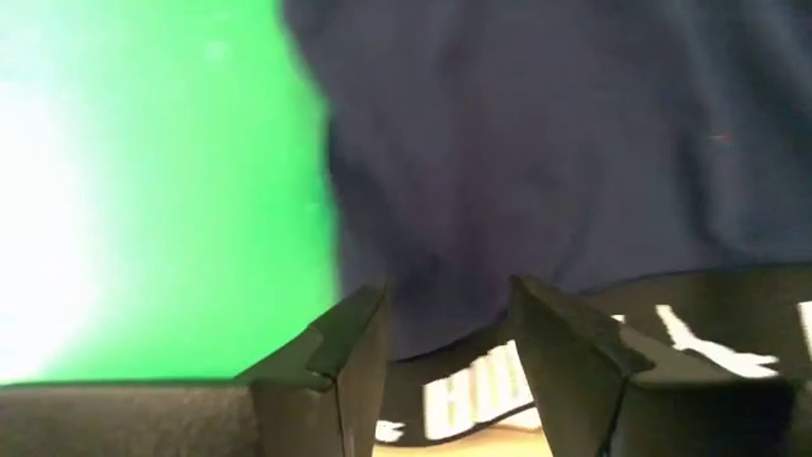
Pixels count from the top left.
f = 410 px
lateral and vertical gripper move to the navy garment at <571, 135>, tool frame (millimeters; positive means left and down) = (-45, -37)
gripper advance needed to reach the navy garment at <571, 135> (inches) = 1.8
